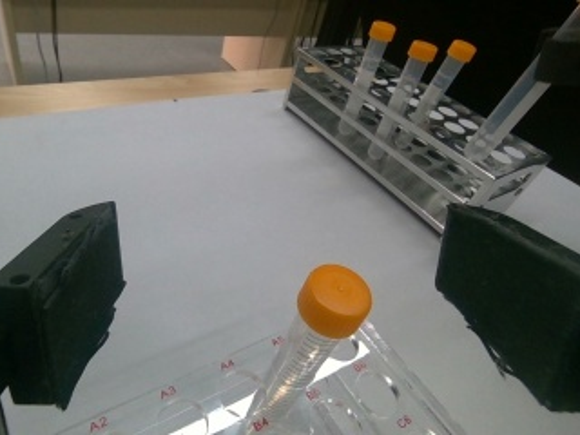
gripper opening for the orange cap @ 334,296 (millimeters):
20
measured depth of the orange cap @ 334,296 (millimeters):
118
